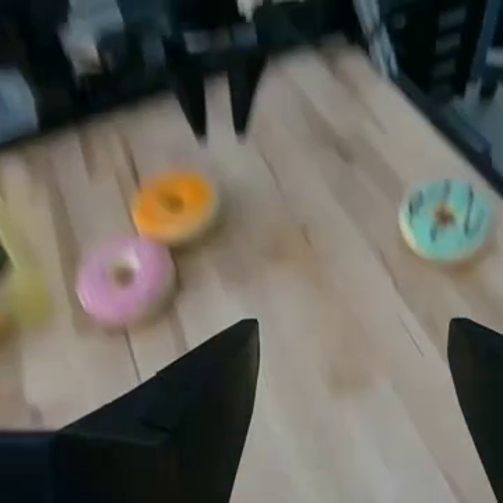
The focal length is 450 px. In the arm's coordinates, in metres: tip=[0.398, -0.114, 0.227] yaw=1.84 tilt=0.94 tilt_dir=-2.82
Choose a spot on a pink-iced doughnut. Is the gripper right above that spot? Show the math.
Pink-iced doughnut: at (127, 271)
Going straight down, the gripper lands at: (358, 479)
Offset right in the picture ~ -0.192 m
Offset up in the picture ~ 0.163 m
Picture right, in the arm's axes = (cos(yaw), sin(yaw)) = (cos(1.84), sin(1.84)) = (-0.266, 0.964)
Picture up, in the arm's axes = (-sin(yaw), cos(yaw)) = (-0.964, -0.266)
Move = offset right * picture right + offset up * picture up = -0.192 * (-0.266, 0.964) + 0.163 * (-0.964, -0.266) = (-0.106, -0.228) m
Goal = tip + move = (0.398, -0.114) + (-0.106, -0.228) = (0.292, -0.342) m
Distance to move = sqrt((-0.106)**2 + (-0.228)**2) = 0.251 m
Lined up (within 0.02 m)? 0.251 >= 0.02, so no
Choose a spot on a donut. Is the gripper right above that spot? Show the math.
Donut: at (445, 208)
Going straight down, the gripper lands at: (358, 479)
Offset right in the picture ~ 0.085 m
Offset up in the picture ~ 0.206 m
Picture right, in the arm's axes = (cos(yaw), sin(yaw)) = (cos(1.84), sin(1.84)) = (-0.266, 0.964)
Picture up, in the arm's axes = (-sin(yaw), cos(yaw)) = (-0.964, -0.266)
Move = offset right * picture right + offset up * picture up = 0.085 * (-0.266, 0.964) + 0.206 * (-0.964, -0.266) = (-0.221, 0.027) m
Goal = tip + move = (0.398, -0.114) + (-0.221, 0.027) = (0.177, -0.087) m
Distance to move = sqrt((-0.221)**2 + 0.027**2) = 0.223 m
Lined up (within 0.02 m)? 0.223 >= 0.02, so no
